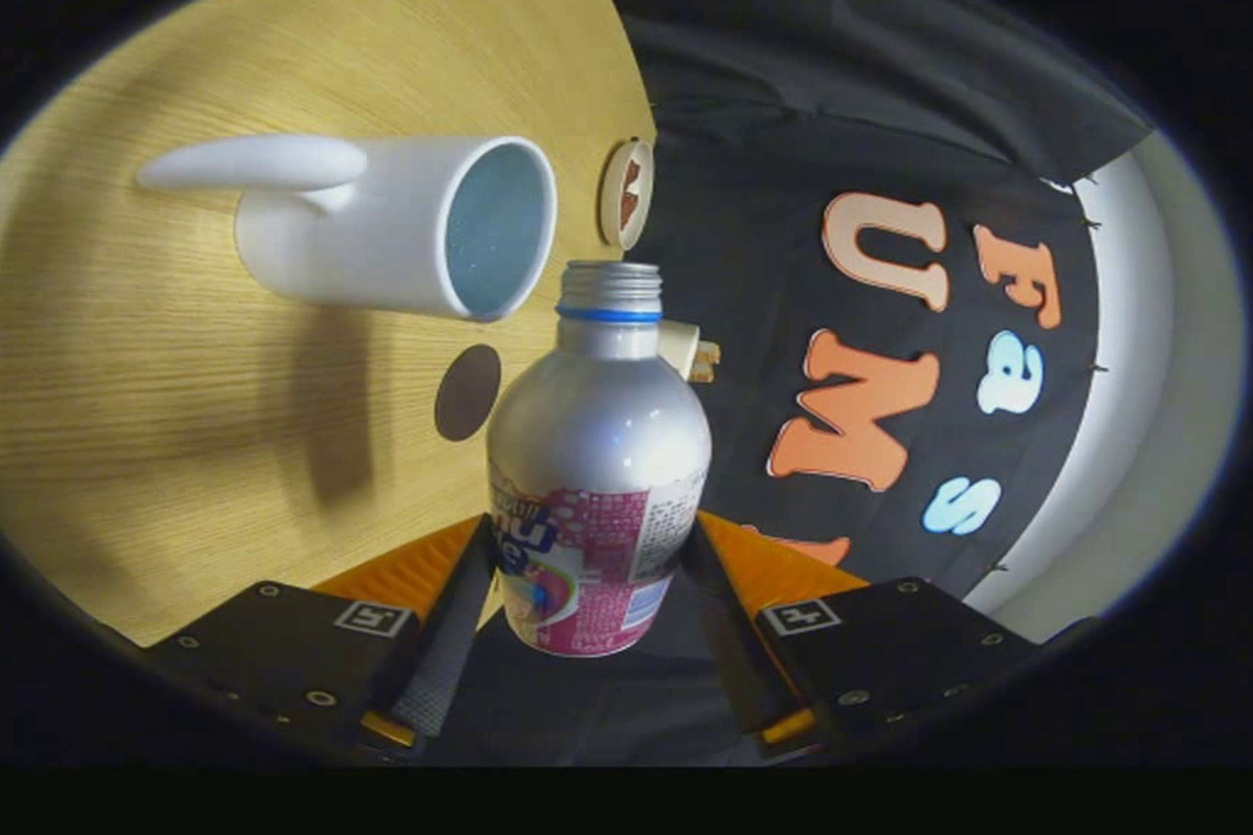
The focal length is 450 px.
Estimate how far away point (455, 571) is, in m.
0.106
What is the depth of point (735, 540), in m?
0.120
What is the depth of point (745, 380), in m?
0.702
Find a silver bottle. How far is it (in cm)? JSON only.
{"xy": [600, 442], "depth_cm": 10.5}
